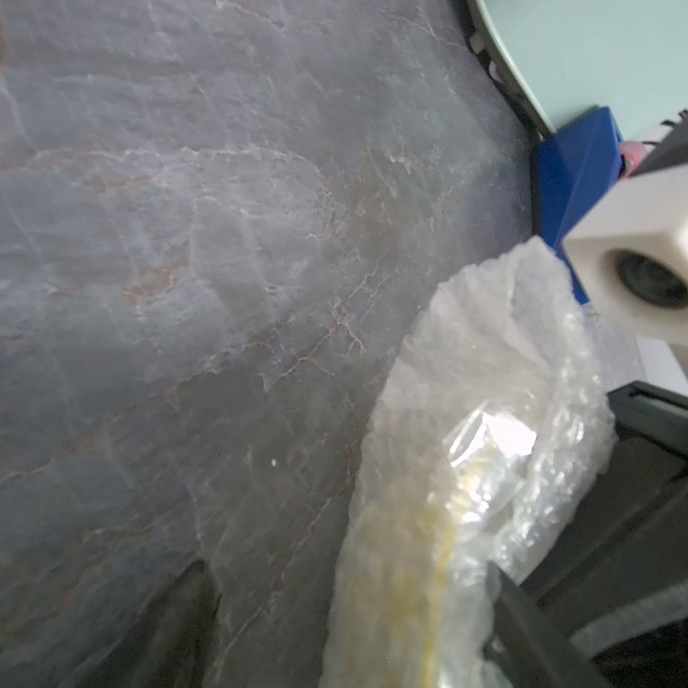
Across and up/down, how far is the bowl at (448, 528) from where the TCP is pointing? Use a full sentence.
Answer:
Relative to where the gripper currently aims, the bowl at (448, 528) lies 2.2cm right and 2.1cm up.
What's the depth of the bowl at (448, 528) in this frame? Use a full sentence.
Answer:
The camera sees the bowl at (448, 528) at a depth of 8.0cm.
